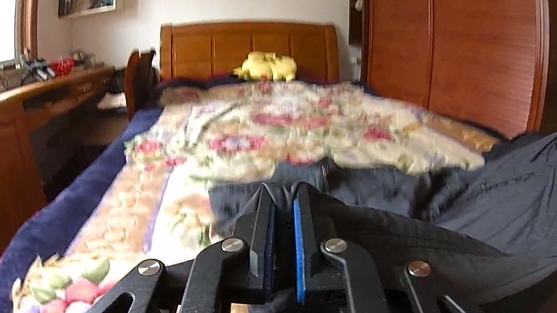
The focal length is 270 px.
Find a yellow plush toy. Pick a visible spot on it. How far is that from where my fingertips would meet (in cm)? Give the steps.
Where the fingertips would meet: pixel (283, 198), depth ~ 13.1 cm
Yellow plush toy: pixel (268, 64), depth ~ 187.7 cm
Forward = object depth - fingertip depth = 187.7 - 13.1 = 174.6 cm
Right of the fingertips ~ -10.9 cm
Down from the fingertips ~ -48.0 cm
Straight-line distance = sqrt(forward**2 + right**2 + down**2) = sqrt(174.6**2 + (-10.9)**2 + (-48.0)**2) = 181.4 cm
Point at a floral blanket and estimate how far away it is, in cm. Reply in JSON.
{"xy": [292, 117], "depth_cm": 126.4}
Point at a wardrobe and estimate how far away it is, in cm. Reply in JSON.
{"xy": [459, 7], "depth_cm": 99.7}
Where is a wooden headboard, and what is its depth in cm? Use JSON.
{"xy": [248, 49], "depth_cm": 199.9}
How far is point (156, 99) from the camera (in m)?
1.51
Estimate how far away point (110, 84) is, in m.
1.68
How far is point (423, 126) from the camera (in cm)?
101.1
